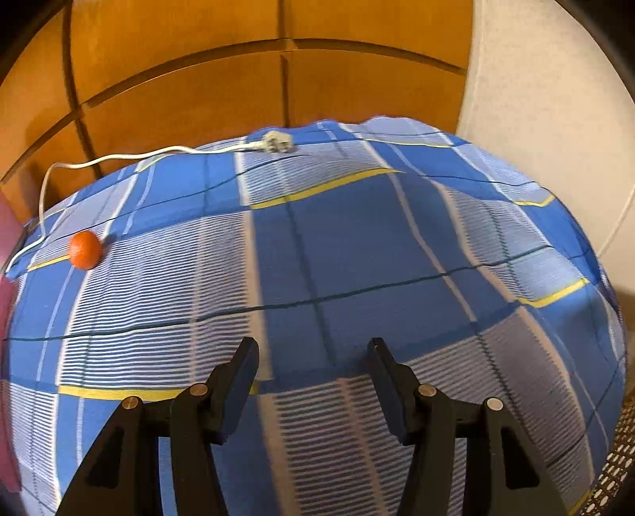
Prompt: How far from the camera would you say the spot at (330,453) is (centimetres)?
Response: About 9.0 centimetres

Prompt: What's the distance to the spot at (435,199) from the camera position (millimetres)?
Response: About 184 millimetres

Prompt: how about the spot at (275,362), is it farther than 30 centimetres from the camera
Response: No

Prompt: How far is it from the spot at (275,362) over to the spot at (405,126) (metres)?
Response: About 0.439 metres

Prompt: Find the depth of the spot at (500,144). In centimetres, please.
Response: About 33.0 centimetres

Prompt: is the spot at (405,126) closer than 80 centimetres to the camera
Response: Yes

